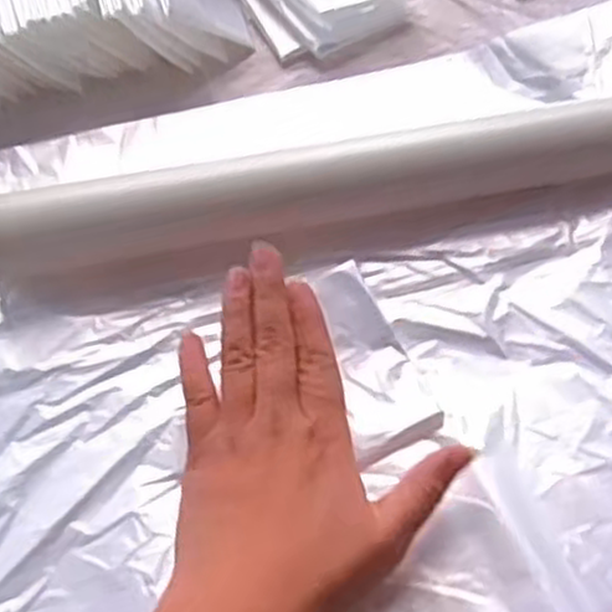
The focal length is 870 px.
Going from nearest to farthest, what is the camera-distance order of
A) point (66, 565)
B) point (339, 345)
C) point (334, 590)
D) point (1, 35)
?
point (334, 590) → point (66, 565) → point (339, 345) → point (1, 35)

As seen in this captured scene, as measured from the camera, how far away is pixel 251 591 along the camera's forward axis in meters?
0.310

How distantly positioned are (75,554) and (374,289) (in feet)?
0.570

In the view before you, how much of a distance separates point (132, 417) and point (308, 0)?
247 millimetres

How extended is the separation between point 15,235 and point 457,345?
209 mm

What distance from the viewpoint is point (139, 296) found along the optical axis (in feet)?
1.374

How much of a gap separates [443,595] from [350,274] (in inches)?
5.73

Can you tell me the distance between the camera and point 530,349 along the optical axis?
0.398 metres

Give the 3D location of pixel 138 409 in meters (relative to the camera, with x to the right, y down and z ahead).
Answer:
(-0.074, 0.045, 0.388)

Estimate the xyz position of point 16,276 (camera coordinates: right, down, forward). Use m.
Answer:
(-0.133, -0.014, 0.409)

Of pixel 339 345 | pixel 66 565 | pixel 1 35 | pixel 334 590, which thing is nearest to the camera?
pixel 334 590

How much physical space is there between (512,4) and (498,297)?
0.659 feet

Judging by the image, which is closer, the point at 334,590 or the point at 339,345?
the point at 334,590

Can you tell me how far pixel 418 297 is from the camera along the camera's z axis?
0.410 meters

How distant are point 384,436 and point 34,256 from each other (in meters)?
0.180

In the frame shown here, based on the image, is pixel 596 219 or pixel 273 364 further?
pixel 596 219

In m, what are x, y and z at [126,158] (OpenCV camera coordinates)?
(-0.092, -0.076, 0.448)

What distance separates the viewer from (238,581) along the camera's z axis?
1.020 ft

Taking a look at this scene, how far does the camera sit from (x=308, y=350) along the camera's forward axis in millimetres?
372

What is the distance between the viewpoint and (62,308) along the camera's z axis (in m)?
0.414

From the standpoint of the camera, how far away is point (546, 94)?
1.508 feet

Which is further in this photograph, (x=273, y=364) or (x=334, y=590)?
(x=273, y=364)

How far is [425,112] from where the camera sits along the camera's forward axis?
0.463 meters
